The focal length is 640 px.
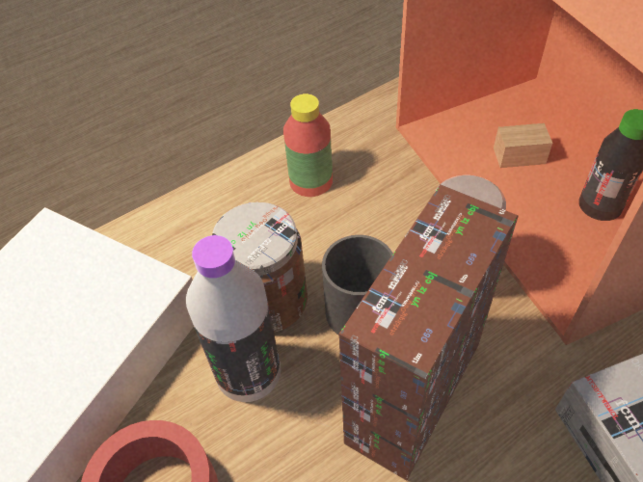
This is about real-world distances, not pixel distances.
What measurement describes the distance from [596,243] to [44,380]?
0.567 meters

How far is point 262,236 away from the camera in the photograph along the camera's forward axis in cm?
58.4

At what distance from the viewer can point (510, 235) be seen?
48.3 centimetres

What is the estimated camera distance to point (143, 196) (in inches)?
78.55

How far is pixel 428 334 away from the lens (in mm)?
418

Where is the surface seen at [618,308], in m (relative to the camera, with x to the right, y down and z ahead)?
(0.284, 0.065, 0.618)

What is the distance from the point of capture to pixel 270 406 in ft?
1.990

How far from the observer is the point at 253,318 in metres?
0.508

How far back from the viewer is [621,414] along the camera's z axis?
0.526 m

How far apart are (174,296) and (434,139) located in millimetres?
387

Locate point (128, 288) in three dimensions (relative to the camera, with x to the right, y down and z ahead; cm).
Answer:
(-18.4, 4.6, 61.3)

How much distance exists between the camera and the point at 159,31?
252.6 centimetres

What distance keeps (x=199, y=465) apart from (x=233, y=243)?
19.0 cm

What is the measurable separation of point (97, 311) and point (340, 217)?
0.944 feet

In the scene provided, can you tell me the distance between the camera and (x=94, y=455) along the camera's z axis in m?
0.536

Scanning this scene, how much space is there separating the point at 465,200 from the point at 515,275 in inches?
8.79

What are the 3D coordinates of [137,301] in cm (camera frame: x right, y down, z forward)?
(-17.3, 5.7, 60.4)
